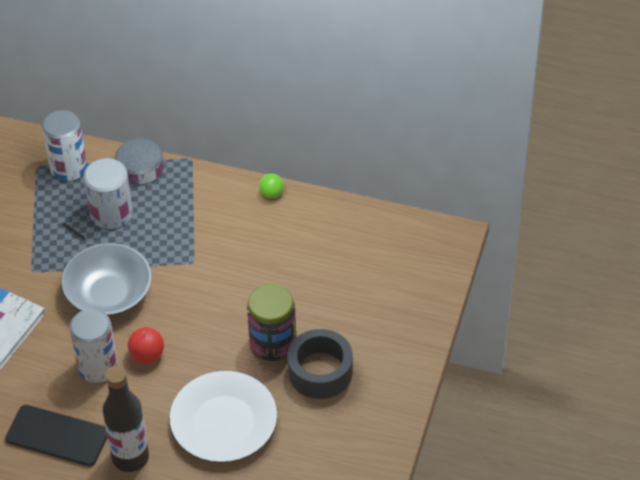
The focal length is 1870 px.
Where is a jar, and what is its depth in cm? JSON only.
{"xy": [271, 322], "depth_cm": 299.6}
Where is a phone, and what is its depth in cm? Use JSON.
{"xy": [57, 435], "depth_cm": 298.9}
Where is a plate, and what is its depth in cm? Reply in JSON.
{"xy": [223, 416], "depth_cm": 301.2}
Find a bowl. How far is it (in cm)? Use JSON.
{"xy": [106, 278], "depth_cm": 318.8}
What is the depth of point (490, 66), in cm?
337.3
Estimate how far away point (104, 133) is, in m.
3.856
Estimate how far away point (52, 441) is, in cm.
298.3
